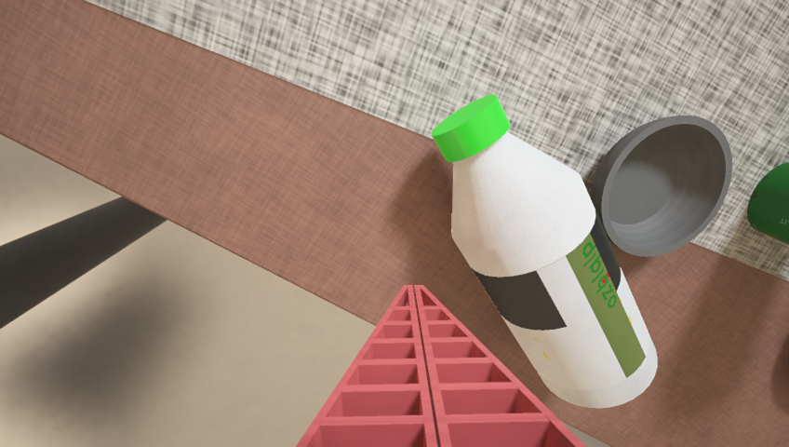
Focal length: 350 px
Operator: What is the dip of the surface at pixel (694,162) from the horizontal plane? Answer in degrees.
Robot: 57 degrees
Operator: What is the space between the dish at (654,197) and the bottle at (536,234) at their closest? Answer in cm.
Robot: 1.0 cm
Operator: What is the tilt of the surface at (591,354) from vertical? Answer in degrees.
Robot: 74 degrees
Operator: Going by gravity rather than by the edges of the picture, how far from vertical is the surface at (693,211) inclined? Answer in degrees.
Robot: 17 degrees
